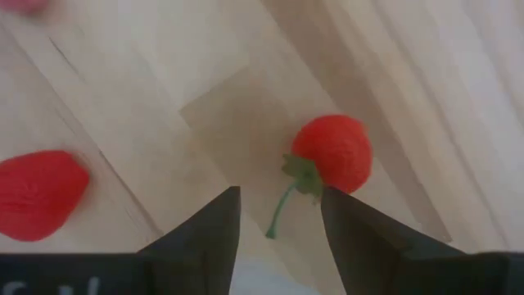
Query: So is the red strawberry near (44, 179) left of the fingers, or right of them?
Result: Left, I think.
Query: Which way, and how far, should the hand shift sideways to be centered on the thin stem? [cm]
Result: Close to 0.4 cm left.
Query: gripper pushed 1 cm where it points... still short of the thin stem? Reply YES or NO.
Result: YES
